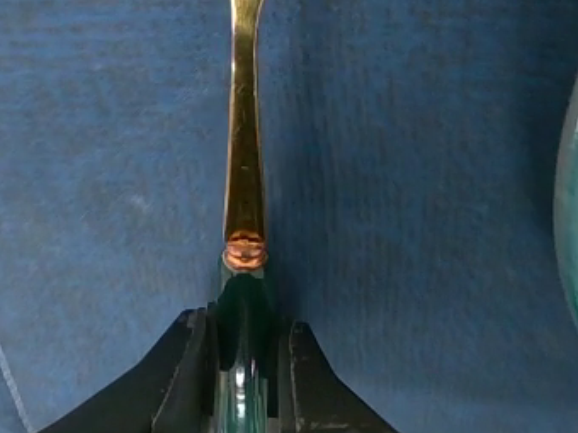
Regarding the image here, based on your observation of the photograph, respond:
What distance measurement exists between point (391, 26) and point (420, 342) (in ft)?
0.25

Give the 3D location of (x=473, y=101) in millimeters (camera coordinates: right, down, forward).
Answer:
(32, -20, 117)

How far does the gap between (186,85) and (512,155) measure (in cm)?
6.1

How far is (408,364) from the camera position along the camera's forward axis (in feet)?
0.53

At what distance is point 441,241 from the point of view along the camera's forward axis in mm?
136

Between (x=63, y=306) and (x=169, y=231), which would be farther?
(x=63, y=306)

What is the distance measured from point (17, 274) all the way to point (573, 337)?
0.13 m

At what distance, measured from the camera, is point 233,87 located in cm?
11.6

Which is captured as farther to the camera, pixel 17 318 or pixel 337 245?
pixel 17 318

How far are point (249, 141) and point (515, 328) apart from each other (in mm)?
73

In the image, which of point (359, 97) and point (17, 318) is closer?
point (359, 97)

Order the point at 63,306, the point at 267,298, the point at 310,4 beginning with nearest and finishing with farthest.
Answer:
the point at 310,4
the point at 267,298
the point at 63,306

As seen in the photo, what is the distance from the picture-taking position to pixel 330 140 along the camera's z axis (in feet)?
0.42

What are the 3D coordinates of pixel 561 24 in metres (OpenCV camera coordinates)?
(0.042, -0.030, 0.107)

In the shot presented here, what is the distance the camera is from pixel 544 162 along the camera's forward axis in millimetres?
121

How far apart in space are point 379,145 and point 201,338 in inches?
1.93

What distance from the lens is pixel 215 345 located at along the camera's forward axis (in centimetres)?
12.9

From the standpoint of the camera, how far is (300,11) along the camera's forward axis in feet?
0.37

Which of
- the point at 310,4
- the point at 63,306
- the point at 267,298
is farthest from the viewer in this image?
the point at 63,306

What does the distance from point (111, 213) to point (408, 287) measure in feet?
0.22

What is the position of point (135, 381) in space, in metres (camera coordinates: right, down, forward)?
(-0.024, 0.026, 0.102)

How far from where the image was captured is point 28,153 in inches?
5.68

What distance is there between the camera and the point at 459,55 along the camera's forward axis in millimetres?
113
